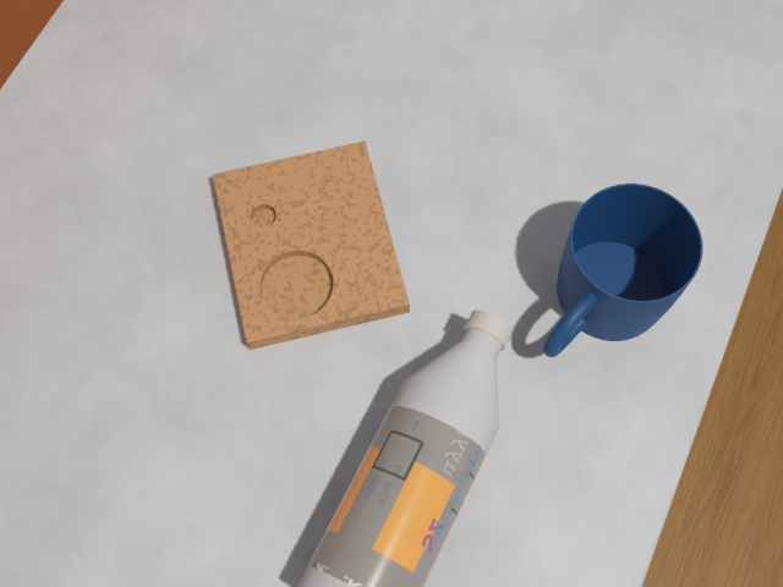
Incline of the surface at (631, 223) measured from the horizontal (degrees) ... 87°
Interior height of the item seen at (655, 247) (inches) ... 3.2 inches
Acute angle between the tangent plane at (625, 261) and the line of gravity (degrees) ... 90°
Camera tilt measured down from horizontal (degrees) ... 68°
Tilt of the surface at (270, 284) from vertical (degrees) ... 89°
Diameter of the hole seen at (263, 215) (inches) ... 0.7 inches
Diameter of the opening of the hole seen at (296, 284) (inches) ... 2.0 inches
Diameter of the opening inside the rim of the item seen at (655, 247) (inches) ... 3.2 inches
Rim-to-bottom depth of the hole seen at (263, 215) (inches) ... 0.3 inches
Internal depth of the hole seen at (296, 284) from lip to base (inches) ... 0.3 inches
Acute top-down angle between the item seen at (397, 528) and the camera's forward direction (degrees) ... 28°
